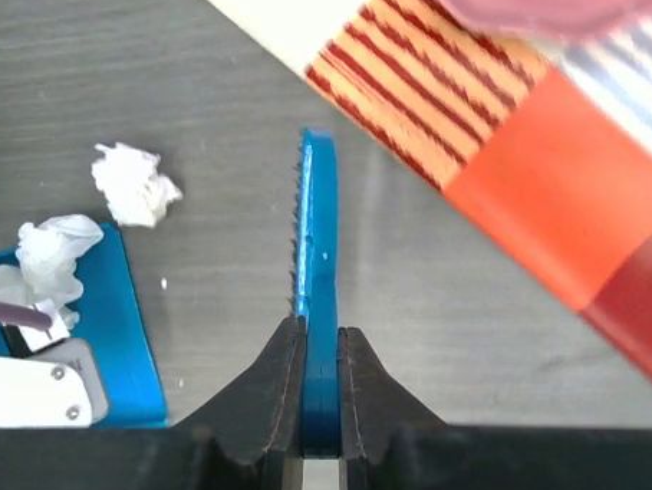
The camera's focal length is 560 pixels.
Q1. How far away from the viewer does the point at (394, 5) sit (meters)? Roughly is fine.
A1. 0.28 m

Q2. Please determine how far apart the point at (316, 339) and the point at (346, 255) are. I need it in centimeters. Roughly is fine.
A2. 18 cm

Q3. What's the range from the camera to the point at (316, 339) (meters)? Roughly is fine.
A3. 0.13 m

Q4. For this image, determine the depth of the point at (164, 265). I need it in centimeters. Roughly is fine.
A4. 33 cm

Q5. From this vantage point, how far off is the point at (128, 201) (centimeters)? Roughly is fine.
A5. 30 cm

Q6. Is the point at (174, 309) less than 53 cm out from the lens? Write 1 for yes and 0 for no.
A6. 1

